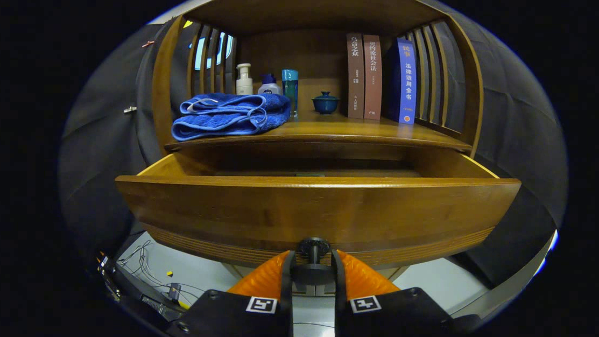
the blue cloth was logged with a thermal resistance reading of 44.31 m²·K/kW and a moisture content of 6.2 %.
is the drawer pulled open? yes, it's open
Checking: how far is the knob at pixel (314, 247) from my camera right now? 12.6 cm
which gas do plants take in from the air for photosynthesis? carbon dioxide
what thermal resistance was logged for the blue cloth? the blue cloth's thermal resistance was logged as 44.31 m²·K/kW.
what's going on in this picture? a gripper with orange fingers is at the front of an open wooden drawer, below a shelf holding books, bottles, a folded blue cloth and a small lidded cup.
